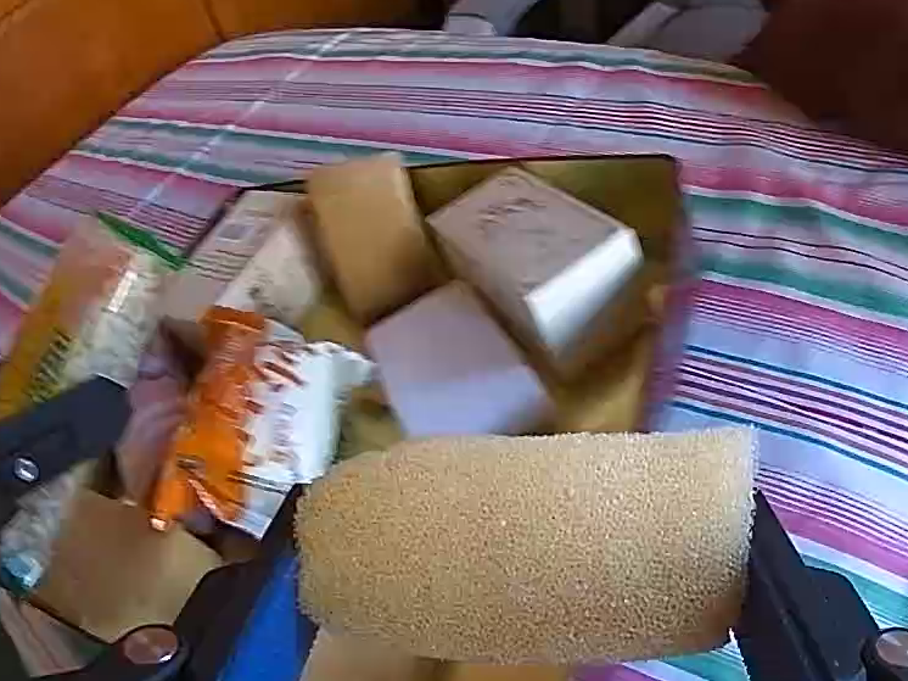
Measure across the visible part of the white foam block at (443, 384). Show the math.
True size ≈ 5.8 cm
Edges: (394, 414), (512, 343)
Size in pixels = √((512 − 394)² + (414 − 343)²) = 138 px
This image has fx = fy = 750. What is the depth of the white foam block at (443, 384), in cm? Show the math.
Depth = focal length × true size ÷ size in pixels = 750 × 5.8 ÷ 138 = 31.5 cm
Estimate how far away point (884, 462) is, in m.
0.261
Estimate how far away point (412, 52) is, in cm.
63.5
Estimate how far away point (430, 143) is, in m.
0.510
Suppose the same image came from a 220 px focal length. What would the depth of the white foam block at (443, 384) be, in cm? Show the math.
Depth = focal length × true size ÷ size in pixels = 220 × 5.8 ÷ 138 = 9.2 cm
